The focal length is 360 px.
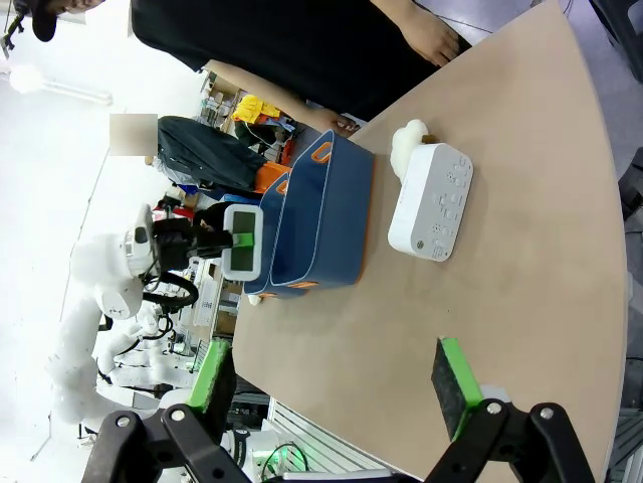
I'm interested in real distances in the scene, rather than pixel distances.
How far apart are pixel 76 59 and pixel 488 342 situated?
15.502 feet

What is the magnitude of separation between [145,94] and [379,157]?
171.78 inches

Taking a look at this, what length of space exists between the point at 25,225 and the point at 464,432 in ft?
15.383

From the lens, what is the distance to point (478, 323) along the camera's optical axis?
362 mm

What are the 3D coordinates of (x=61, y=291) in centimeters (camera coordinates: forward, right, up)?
(340.2, -299.1, -48.9)

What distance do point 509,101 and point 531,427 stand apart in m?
0.422

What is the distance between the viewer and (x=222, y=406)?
11.3cm

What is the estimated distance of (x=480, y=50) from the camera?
450 millimetres

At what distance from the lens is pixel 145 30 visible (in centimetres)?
63.1

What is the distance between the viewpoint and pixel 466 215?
1.377 feet

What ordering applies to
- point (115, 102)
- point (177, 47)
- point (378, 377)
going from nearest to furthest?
point (378, 377)
point (177, 47)
point (115, 102)

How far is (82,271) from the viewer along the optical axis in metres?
0.505

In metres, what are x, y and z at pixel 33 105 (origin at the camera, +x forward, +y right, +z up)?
(3.286, -3.654, 1.814)

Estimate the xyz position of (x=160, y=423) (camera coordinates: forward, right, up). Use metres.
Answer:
(0.092, -0.048, -0.052)

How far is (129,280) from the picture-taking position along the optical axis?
541 mm

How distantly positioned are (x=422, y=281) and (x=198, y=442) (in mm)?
416

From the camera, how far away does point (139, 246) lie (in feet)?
1.754

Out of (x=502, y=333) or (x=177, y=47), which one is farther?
(x=177, y=47)

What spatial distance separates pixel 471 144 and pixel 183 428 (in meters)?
0.461

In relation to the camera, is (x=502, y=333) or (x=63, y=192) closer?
(x=502, y=333)

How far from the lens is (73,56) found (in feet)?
10.084

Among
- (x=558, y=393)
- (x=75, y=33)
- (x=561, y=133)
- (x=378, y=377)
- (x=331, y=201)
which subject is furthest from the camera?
(x=75, y=33)
